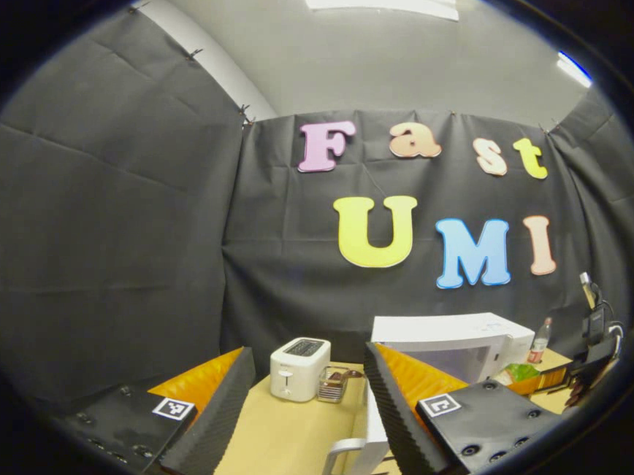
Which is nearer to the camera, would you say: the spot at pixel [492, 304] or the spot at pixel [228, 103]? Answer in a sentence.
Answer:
Comparing the spot at pixel [492, 304] and the spot at pixel [228, 103], the smaller distance from the camera belongs to the spot at pixel [492, 304].
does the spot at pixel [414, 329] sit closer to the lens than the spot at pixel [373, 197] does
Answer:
Yes.
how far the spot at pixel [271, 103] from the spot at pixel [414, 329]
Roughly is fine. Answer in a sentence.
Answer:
From the spot at pixel [271, 103] to the spot at pixel [414, 329] it is 3.09 m.
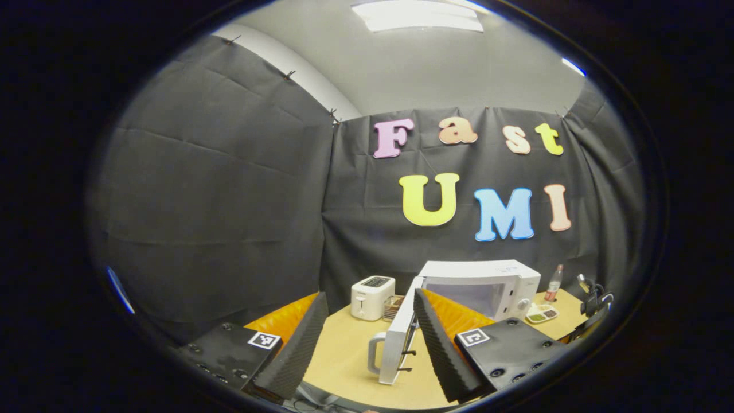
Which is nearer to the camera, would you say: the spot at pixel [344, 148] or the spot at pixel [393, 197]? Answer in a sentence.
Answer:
Comparing the spot at pixel [344, 148] and the spot at pixel [393, 197], the smaller distance from the camera belongs to the spot at pixel [393, 197].
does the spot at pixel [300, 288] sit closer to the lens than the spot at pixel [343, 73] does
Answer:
Yes.
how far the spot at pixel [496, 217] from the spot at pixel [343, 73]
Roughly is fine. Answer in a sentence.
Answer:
From the spot at pixel [496, 217] to the spot at pixel [343, 73] it is 2.72 m.
